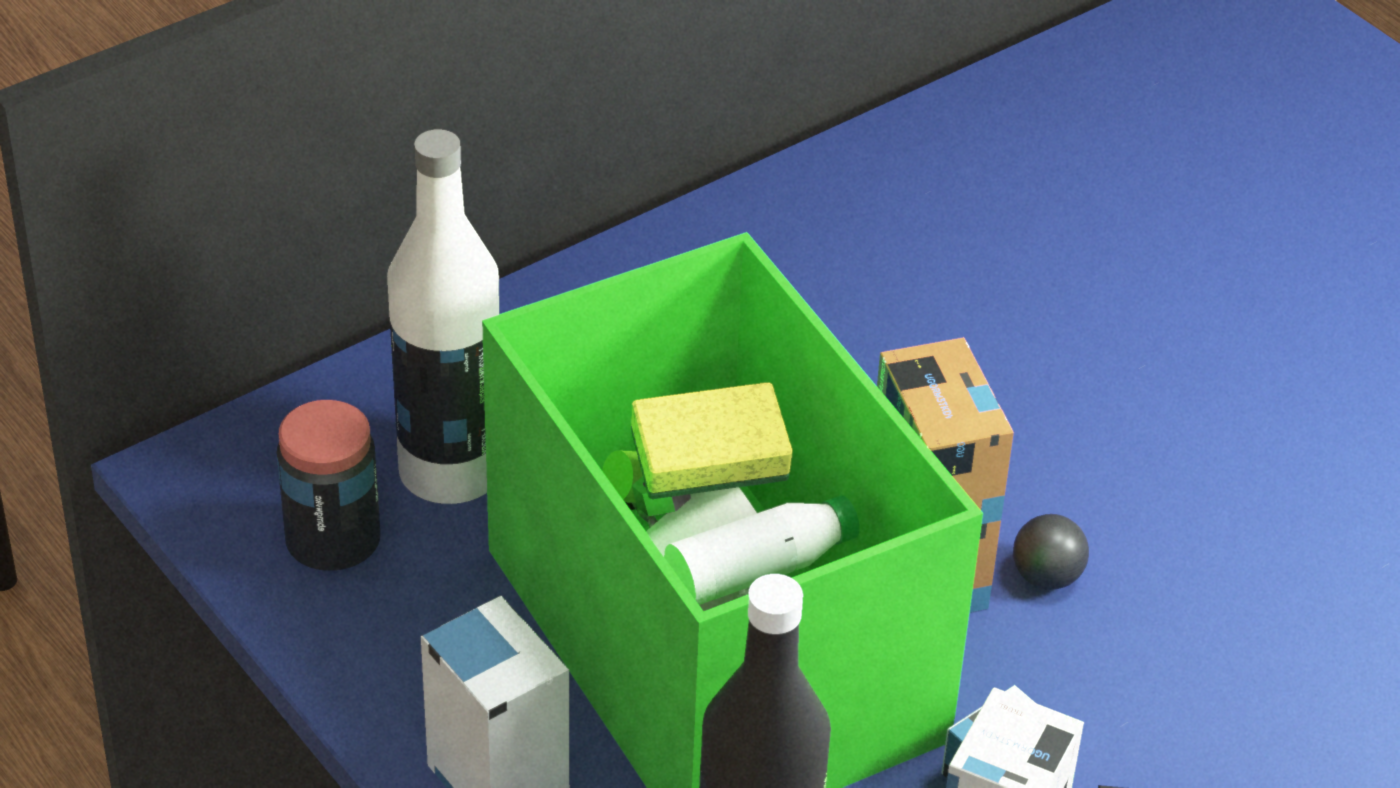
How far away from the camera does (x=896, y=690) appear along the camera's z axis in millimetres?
1892

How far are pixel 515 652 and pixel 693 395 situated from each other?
21.9 centimetres

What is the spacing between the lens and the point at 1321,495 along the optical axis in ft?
7.04

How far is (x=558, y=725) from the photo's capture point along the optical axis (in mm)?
1862

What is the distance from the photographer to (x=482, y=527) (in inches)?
82.55

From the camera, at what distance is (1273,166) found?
2.42m

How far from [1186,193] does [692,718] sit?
80.0 cm

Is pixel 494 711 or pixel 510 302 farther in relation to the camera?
pixel 510 302

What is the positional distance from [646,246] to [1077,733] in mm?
666

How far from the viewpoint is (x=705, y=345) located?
2.04 m

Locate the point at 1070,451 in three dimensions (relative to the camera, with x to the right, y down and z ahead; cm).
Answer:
(27.5, 4.3, 217.1)

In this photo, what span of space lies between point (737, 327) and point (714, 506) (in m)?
0.17

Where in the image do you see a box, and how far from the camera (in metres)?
(495, 703), 1.809 metres

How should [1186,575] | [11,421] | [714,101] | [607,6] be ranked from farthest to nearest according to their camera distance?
[11,421] → [714,101] → [607,6] → [1186,575]

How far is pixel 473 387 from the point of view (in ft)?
6.70

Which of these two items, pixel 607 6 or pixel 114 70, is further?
pixel 607 6

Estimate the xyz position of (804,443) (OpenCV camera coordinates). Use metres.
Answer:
(0.072, 0.034, 2.012)

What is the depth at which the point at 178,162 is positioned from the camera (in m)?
2.05
